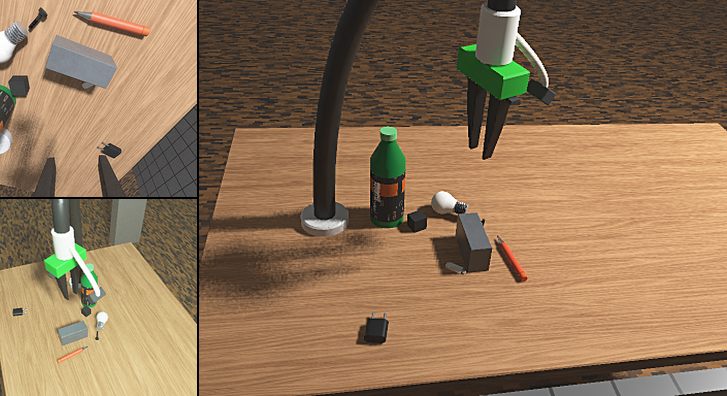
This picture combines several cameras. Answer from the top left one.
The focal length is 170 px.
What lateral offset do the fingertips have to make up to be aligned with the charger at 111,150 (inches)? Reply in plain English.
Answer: I'd say 3.7 in right.
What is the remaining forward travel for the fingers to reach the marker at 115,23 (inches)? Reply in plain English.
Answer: 8.1 in forward.
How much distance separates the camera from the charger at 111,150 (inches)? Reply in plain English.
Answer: I'd estimate 16.4 in.
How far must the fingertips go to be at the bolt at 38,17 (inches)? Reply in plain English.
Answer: About 9.0 in straight-line.
